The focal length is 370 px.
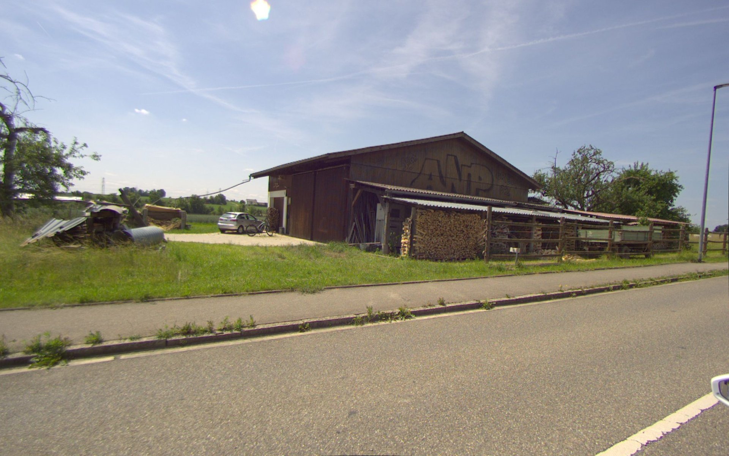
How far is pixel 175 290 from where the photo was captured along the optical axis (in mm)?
6221

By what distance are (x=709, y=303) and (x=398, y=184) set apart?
39.0ft

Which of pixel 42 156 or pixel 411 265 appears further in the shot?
pixel 42 156

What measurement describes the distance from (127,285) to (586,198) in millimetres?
39123

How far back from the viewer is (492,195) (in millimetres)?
23780

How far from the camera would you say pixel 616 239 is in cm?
1608

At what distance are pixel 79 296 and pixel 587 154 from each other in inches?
1566

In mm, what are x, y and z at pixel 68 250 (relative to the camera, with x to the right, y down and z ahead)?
(-6833, 447, 8541)

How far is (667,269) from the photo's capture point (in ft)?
42.8

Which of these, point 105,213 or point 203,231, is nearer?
point 105,213

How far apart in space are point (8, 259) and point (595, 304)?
36.7 feet

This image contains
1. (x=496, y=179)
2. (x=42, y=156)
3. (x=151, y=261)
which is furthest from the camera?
(x=496, y=179)

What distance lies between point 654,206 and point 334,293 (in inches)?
1666

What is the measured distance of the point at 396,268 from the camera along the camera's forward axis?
9.73 metres

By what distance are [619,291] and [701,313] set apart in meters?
2.21

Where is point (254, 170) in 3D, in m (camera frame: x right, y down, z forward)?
(-8.67, -4.49, 28.85)

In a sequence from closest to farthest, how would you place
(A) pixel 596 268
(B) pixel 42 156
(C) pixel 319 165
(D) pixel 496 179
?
(A) pixel 596 268
(B) pixel 42 156
(C) pixel 319 165
(D) pixel 496 179

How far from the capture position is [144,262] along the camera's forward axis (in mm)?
8129

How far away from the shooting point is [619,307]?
24.1 feet

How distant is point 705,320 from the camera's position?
6.44 meters

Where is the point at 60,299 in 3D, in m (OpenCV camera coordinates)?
(-4.40, 0.94, 5.36)

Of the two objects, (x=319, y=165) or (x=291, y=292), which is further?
(x=319, y=165)

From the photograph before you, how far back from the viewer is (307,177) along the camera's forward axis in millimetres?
23311
